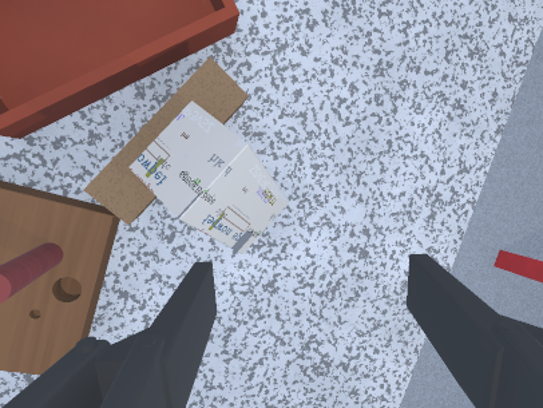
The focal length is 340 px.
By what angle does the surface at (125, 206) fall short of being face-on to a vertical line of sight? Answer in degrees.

0°

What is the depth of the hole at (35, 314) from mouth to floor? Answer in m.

0.005 m

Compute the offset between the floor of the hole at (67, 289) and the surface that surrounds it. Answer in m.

0.013 m

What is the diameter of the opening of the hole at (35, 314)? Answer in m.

0.006 m

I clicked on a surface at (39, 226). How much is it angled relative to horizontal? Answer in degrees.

0°

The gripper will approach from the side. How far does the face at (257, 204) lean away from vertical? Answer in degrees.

40°

